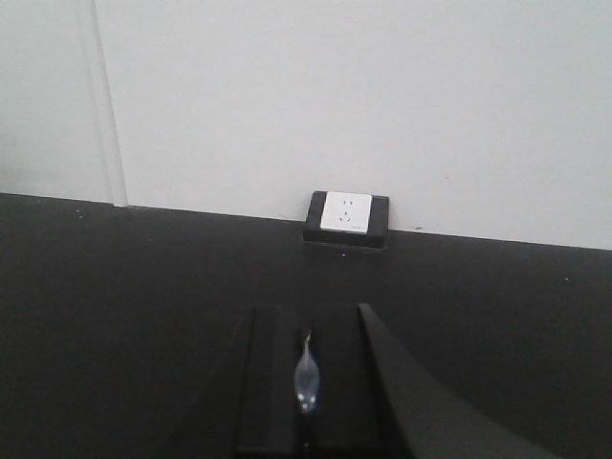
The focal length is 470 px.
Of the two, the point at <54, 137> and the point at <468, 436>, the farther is the point at <54, 137>.
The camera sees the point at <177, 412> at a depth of 18.7 in.
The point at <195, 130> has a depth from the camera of 36.8 in.
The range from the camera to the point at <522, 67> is 29.8 in.
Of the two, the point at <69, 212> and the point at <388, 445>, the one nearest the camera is the point at <388, 445>.
